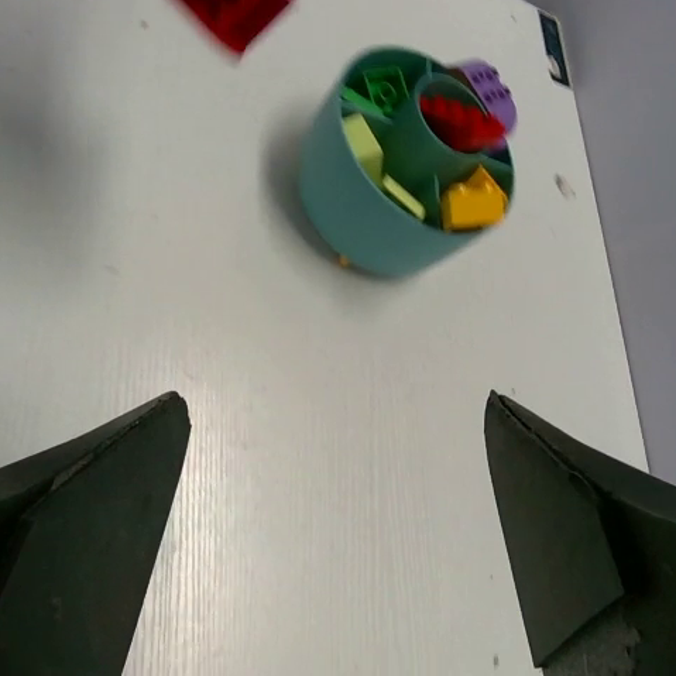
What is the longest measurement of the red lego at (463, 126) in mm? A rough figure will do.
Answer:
~52 millimeters.
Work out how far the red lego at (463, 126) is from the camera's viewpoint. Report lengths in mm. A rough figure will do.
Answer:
~342 millimeters.
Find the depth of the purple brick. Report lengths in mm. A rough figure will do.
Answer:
~381 millimeters.
